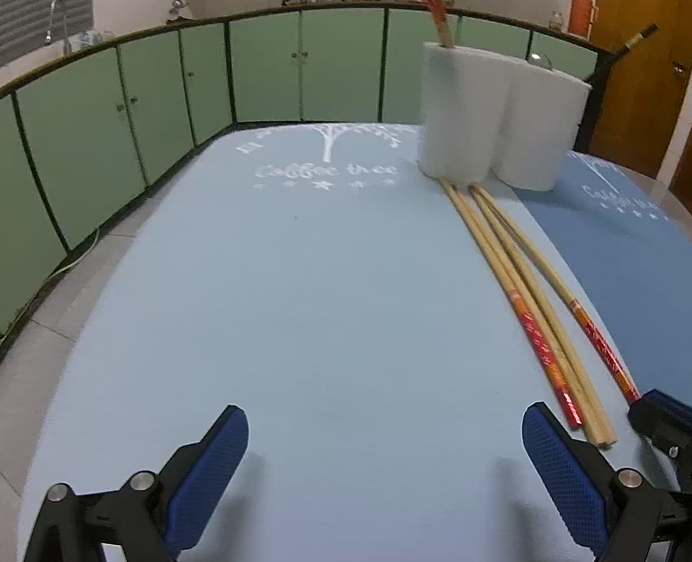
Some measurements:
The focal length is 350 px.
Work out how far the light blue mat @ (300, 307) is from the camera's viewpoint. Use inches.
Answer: roughly 7.3 in
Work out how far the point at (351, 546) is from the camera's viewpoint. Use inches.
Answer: roughly 3.9 in
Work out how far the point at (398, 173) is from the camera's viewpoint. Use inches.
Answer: roughly 12.1 in
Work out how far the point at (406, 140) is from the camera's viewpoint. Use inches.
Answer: roughly 14.6 in
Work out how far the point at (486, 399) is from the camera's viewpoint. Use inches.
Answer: roughly 5.6 in
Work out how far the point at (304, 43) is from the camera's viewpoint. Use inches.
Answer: roughly 62.3 in
